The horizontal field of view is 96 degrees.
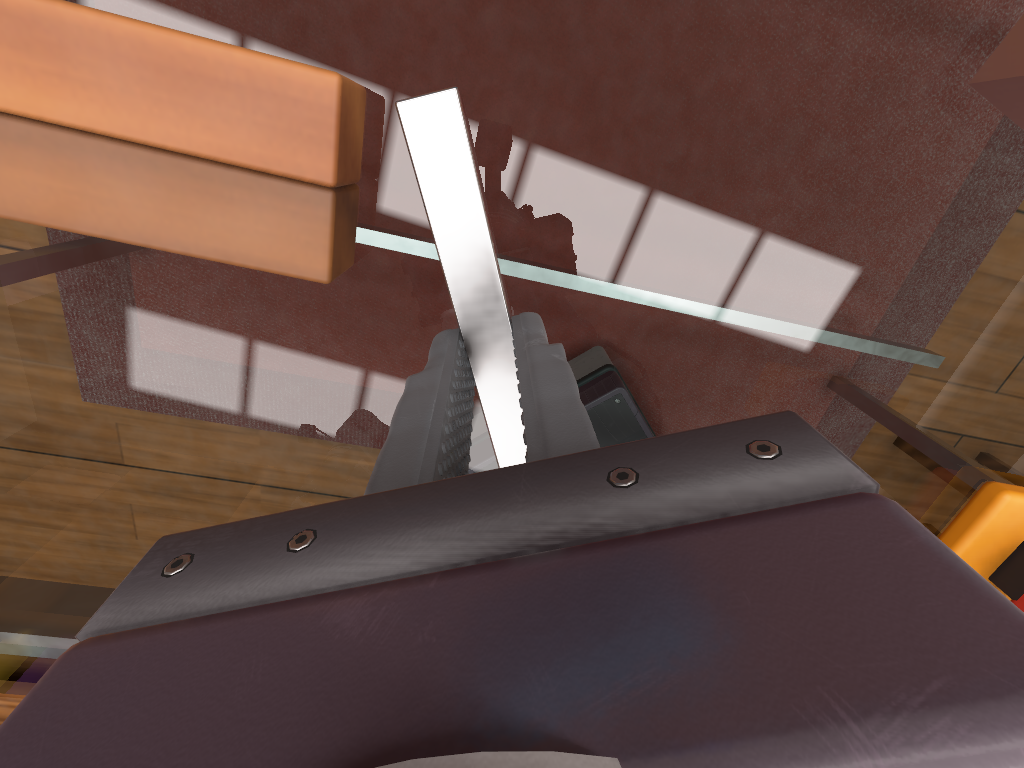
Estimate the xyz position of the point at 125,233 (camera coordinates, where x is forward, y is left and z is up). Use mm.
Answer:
(141, 118, 46)

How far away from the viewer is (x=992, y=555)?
24.4 centimetres

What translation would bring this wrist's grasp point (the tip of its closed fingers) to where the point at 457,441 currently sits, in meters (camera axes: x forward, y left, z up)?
(-0.059, 0.007, -0.030)

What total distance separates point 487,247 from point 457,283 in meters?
0.02

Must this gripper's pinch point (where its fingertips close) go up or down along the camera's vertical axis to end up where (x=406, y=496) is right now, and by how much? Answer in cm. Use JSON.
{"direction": "down", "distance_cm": 3.3}

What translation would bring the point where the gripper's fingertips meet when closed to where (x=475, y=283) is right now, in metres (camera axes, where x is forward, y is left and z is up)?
(-0.019, 0.005, 0.022)

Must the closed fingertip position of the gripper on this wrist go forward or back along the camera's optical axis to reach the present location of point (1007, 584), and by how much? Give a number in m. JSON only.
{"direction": "forward", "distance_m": 0.058}

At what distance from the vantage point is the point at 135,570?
74 mm

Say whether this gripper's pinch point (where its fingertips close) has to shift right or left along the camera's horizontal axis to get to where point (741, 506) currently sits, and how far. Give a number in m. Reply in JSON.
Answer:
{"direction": "right", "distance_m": 0.037}

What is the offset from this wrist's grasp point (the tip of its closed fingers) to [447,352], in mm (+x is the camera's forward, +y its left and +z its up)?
(-26, 15, -3)

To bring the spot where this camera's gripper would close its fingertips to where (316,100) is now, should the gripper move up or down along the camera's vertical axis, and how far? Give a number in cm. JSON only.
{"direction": "up", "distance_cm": 6.4}

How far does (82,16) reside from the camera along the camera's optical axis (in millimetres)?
117

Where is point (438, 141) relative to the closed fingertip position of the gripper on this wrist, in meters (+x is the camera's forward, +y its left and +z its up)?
(-0.040, 0.015, 0.063)

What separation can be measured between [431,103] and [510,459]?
0.445 feet

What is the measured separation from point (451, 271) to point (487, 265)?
1.3 cm

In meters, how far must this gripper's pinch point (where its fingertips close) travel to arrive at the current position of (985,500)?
0.26

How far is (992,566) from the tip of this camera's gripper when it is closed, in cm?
29.6

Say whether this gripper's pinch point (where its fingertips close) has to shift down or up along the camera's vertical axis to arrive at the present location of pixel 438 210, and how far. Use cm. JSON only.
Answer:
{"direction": "up", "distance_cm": 4.4}

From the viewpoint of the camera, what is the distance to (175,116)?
12.8 centimetres

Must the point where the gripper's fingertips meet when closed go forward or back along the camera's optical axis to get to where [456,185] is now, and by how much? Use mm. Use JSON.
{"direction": "back", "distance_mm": 34}
